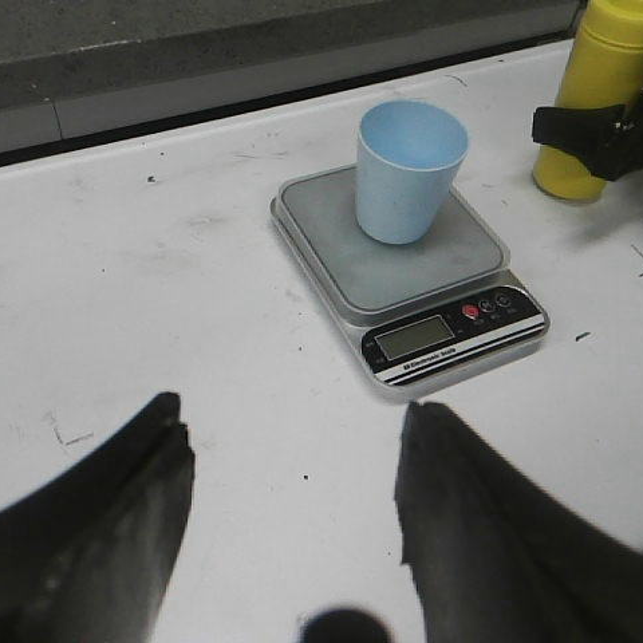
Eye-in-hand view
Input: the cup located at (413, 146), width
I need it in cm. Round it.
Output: 7 cm, roughly.
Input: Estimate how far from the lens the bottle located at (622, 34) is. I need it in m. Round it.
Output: Somewhere near 0.47 m.
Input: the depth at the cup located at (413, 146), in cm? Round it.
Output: Maybe 48 cm.
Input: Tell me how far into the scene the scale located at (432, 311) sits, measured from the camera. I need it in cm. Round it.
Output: 47 cm or so.
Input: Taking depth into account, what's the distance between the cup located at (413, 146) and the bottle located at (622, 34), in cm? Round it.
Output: Roughly 17 cm in a straight line.
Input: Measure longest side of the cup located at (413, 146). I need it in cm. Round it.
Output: I'd say 10 cm.
